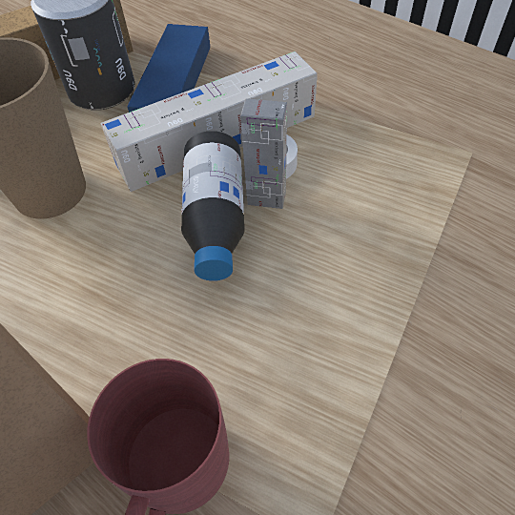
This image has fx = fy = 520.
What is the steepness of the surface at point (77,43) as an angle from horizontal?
Approximately 90°.
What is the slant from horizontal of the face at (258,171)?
Approximately 90°.
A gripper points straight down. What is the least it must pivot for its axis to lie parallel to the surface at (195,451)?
Approximately 90°.
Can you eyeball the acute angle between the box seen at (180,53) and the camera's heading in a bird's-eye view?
Approximately 13°.
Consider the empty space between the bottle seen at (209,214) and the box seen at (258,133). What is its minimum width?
Approximately 3 millimeters.
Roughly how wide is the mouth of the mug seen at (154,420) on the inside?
Approximately 71 millimeters.
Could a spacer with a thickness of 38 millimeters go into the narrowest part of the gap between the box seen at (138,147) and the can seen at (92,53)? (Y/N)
Y.
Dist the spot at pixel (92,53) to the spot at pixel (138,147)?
Approximately 124 millimeters.
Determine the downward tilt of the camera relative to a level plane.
Approximately 55°.
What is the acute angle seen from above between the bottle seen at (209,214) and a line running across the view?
Approximately 87°.
